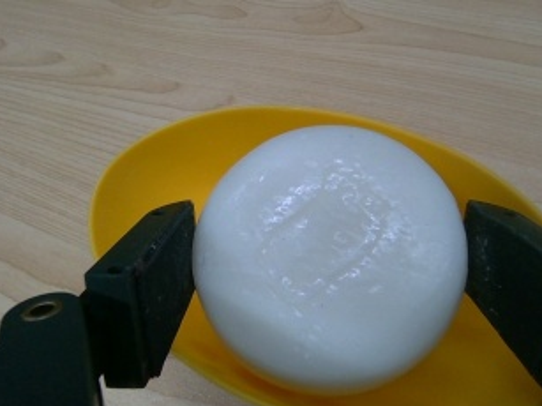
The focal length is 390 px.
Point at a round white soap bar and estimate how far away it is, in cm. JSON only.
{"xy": [331, 260], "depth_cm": 7.4}
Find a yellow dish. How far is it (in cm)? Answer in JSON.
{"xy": [170, 179], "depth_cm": 10.9}
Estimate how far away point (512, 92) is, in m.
0.172
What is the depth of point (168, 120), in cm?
19.4
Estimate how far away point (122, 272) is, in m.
0.065
